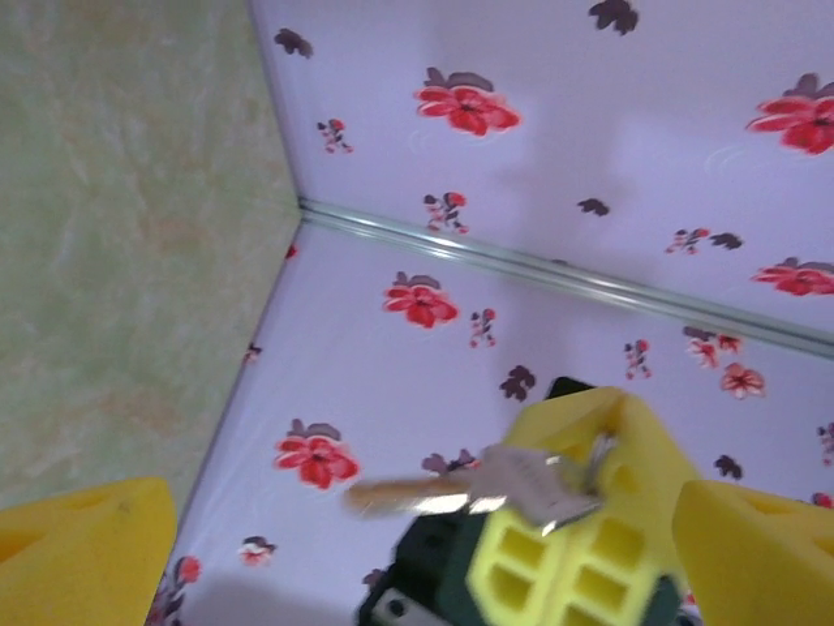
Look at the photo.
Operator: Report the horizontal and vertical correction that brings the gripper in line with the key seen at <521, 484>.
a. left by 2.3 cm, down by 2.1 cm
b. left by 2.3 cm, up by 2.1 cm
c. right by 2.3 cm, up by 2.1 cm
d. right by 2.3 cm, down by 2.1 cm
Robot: d
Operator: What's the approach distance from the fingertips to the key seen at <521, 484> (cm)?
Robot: 1.7 cm
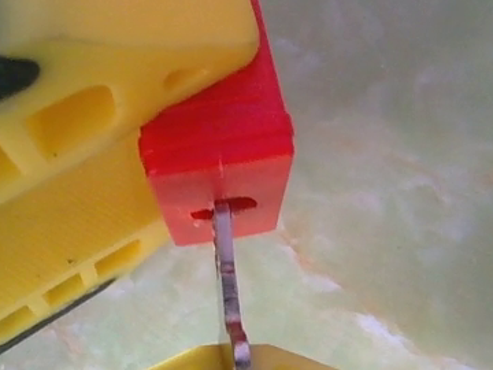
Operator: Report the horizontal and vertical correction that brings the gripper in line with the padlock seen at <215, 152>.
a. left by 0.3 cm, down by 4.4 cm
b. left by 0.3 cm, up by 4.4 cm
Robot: b
